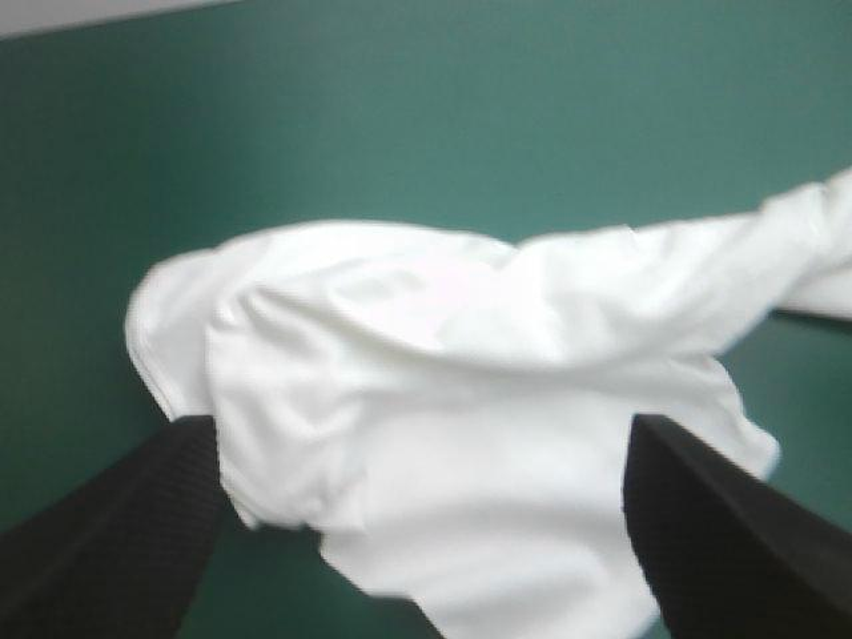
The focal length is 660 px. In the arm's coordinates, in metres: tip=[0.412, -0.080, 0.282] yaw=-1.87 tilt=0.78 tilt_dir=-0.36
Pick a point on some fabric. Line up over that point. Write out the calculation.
Fabric: at (424, 393)
Going straight down, the gripper lands at: (403, 532)
Gap right in the picture ≈ 0.011 m
Gap up in the picture ≈ 0.065 m
Picture right, in the arm's axes = (cos(yaw), sin(yaw)) = (cos(-1.87), sin(-1.87)) = (-0.295, -0.956)
Picture up, in the arm's axes = (-sin(yaw), cos(yaw)) = (0.956, -0.295)
Move = gap right × picture right + gap up × picture up = 0.011 × (-0.295, -0.956) + 0.065 × (0.956, -0.295) = (0.059, -0.030) m
Target = tip + move = (0.412, -0.080) + (0.059, -0.030) = (0.471, -0.110) m
Distance to move = √(0.059² + (-0.030)²) = 0.066 m
Lined up before the move (within 0.02 m)? 0.066 ≥ 0.02, so no
